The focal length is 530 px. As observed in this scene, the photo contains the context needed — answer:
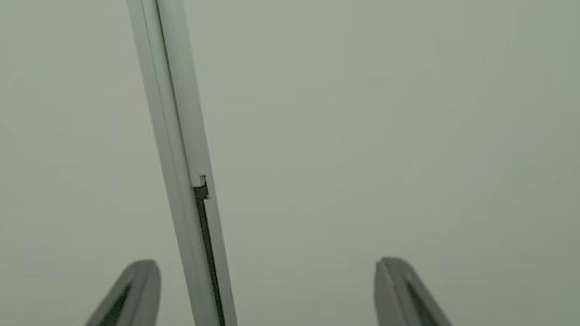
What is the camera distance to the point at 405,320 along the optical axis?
86 millimetres

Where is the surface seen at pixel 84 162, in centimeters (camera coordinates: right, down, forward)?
(-28.9, -0.1, 73.3)

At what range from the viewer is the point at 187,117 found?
0.724 metres

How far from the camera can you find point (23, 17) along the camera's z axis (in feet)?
2.293

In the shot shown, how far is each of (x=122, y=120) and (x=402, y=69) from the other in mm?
376

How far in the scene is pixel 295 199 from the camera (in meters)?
0.742

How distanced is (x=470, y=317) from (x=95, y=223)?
562 mm

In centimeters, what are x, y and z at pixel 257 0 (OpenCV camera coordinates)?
(-4.3, -20.3, 69.8)

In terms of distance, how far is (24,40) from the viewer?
704 mm

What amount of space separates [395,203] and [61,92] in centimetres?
48.0

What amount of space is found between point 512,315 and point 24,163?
734mm

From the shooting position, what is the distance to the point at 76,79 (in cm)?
71.4

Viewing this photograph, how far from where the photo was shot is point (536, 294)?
0.765m

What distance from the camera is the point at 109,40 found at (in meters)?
0.706

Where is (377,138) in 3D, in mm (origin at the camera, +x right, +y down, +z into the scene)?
(114, -31, 727)

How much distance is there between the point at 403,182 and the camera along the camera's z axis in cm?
73.8

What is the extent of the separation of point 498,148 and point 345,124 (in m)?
0.206

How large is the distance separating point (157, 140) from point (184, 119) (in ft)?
0.158
